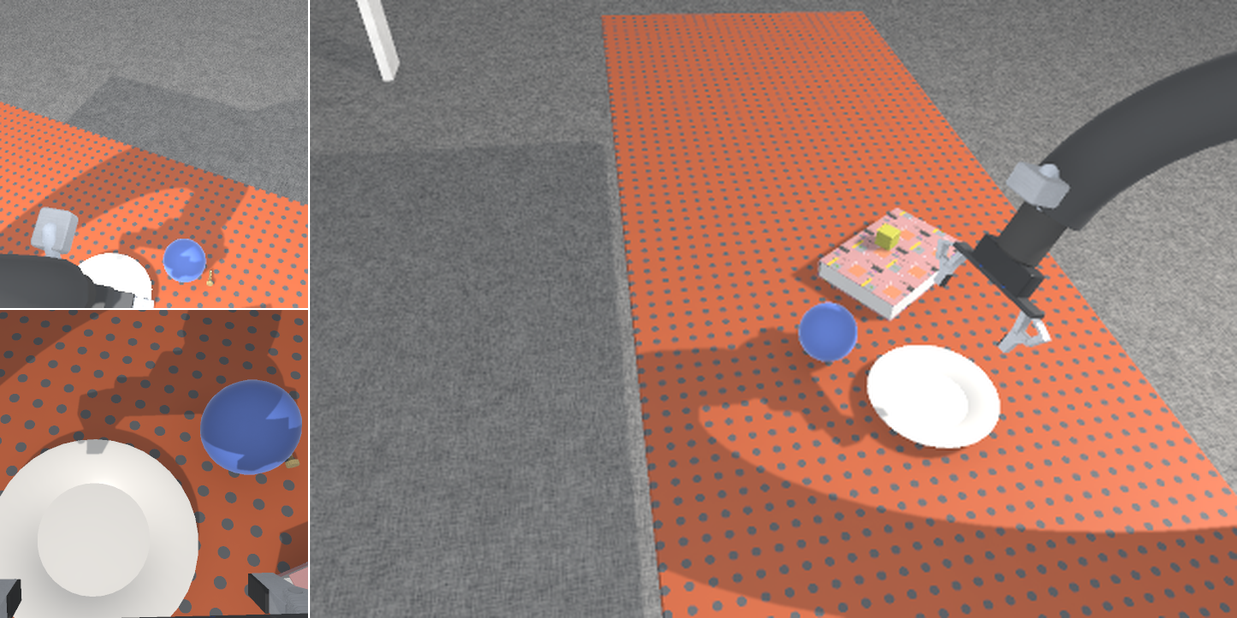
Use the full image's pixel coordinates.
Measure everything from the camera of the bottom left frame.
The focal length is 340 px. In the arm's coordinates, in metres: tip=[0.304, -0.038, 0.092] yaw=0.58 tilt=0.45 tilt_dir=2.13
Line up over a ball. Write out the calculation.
Ball: pixel (251, 426)
Going straight down, the gripper lands at: (123, 593)
Offset right in the picture ≈ 0.080 m
Offset up in the picture ≈ 0.093 m
Picture right, in the arm's axes = (cos(yaw), sin(yaw)) = (cos(0.58), sin(0.58)) = (0.836, 0.548)
Picture up, in the arm's axes = (-sin(yaw), cos(yaw)) = (-0.548, 0.836)
Move = offset right * picture right + offset up * picture up = 0.080 * (0.836, 0.548) + 0.093 * (-0.548, 0.836) = (0.016, 0.122) m
Target = tip + move = (0.304, -0.038) + (0.016, 0.122) = (0.320, 0.084) m
Distance to move = sqrt(0.016^2 + 0.122^2) = 0.123 m
Lined up to begin with (within 0.02 m)? 0.123 >= 0.02, so no
